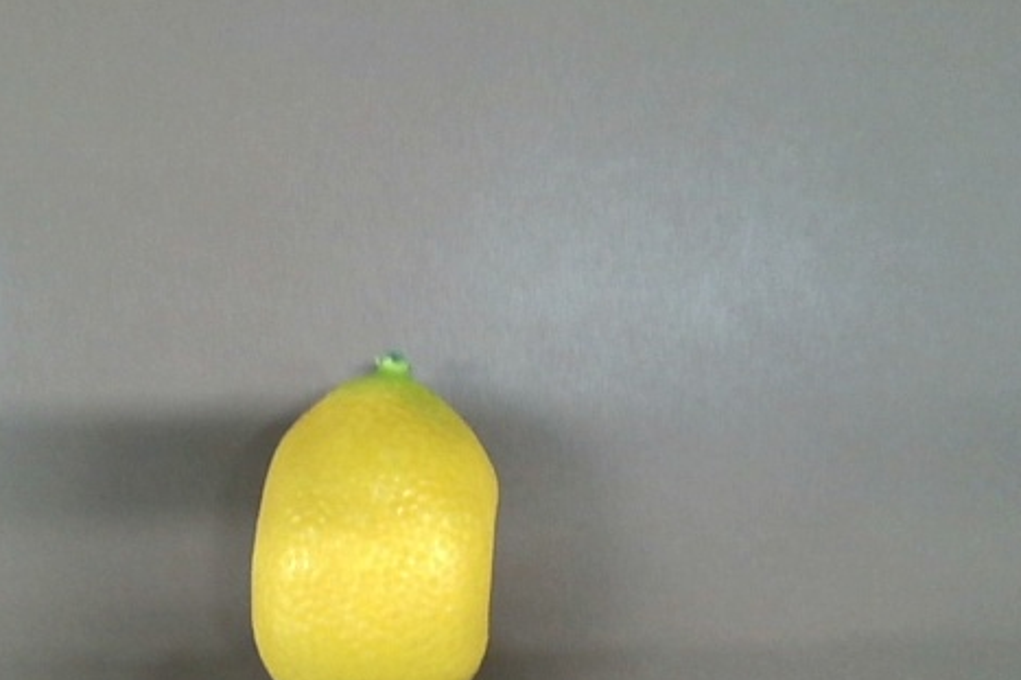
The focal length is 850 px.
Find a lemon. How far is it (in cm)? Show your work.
Location: (379, 501)
Edge pixels: (256, 538), (493, 554)
Apparent span = sqrt((493 - 256)^2 + (554 - 538)^2) = 238 px
Real span: about 5.5 cm
Distance from the camera = focal length * real span / apparent span = 850 * 5.5 / 238 = 19.6 cm
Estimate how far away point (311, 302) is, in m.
0.23
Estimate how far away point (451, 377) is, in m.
0.23
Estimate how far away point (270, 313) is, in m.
0.23
